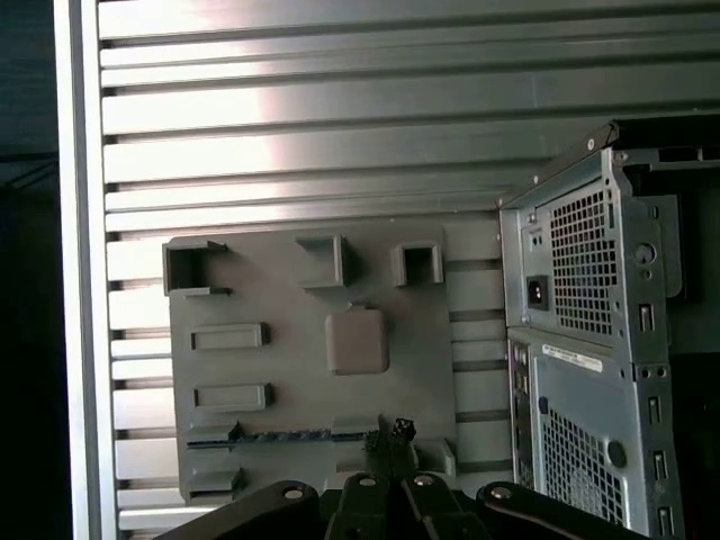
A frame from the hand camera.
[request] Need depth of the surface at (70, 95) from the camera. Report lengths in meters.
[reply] About 0.360 meters
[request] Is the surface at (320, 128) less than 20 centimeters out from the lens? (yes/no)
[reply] No
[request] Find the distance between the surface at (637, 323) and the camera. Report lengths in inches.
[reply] About 7.1 inches
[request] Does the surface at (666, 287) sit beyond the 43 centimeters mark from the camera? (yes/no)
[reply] No
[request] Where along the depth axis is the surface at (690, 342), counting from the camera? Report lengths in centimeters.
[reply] About 19.3 centimeters
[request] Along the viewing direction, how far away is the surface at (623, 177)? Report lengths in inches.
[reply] About 7.3 inches
